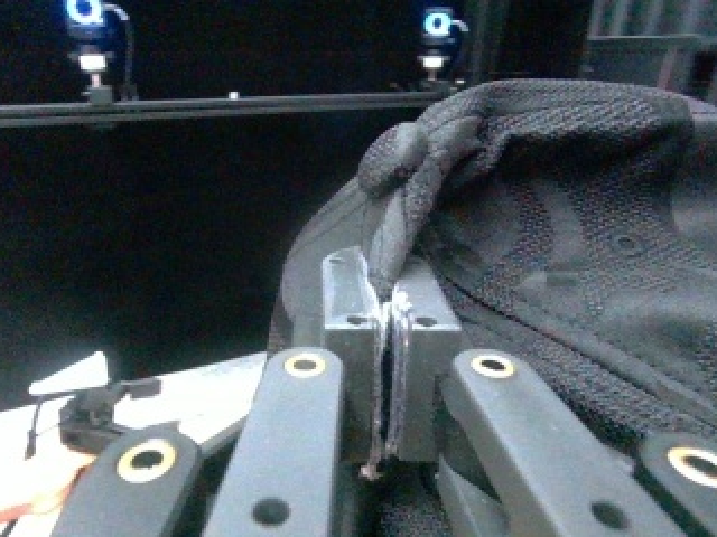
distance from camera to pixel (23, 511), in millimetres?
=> About 503 millimetres from the camera.
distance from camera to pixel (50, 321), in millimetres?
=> About 1175 millimetres from the camera.
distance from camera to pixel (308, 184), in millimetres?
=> About 1399 millimetres from the camera.
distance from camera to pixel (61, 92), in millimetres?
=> About 1027 millimetres from the camera.
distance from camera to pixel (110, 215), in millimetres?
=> About 1159 millimetres from the camera.
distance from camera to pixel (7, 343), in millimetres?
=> About 1143 millimetres from the camera.
